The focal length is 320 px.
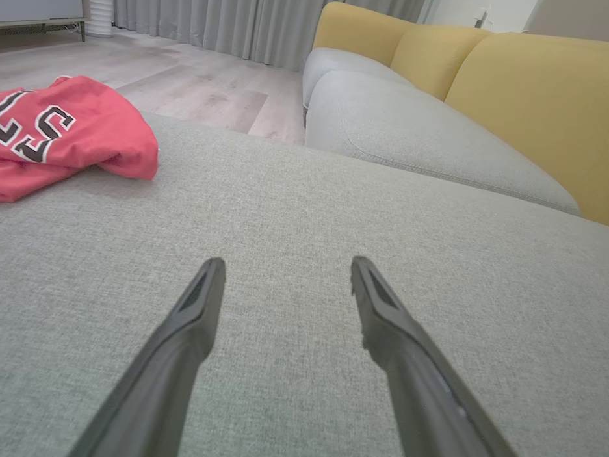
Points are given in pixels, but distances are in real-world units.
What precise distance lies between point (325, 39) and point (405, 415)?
2946 mm

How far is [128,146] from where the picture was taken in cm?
22.7

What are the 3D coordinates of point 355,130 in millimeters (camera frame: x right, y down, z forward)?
(110, -210, 704)

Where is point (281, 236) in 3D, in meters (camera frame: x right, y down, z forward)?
(-0.017, 0.006, 0.233)

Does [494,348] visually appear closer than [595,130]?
Yes

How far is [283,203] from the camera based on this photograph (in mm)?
271

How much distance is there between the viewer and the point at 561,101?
34.92 inches

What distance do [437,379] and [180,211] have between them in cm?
20.7

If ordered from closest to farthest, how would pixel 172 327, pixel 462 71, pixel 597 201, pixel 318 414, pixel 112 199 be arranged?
pixel 172 327 → pixel 318 414 → pixel 112 199 → pixel 597 201 → pixel 462 71

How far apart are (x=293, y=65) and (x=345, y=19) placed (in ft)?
3.549

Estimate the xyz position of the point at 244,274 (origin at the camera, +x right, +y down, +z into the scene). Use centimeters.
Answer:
(-3.7, 2.8, 19.6)

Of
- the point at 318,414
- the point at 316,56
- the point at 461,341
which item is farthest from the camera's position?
the point at 316,56

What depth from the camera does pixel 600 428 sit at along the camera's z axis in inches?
6.79

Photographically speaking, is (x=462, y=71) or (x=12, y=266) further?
(x=462, y=71)

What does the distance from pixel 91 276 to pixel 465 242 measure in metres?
0.289

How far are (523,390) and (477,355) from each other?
0.095 feet

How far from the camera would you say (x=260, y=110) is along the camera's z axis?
189.5 centimetres

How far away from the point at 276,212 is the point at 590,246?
36.5 cm

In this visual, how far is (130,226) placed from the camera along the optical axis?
0.673 ft

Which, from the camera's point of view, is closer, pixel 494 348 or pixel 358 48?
pixel 494 348

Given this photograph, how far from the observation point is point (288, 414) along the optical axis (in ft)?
0.459

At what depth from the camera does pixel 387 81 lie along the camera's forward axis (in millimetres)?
1326

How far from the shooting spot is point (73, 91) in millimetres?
265
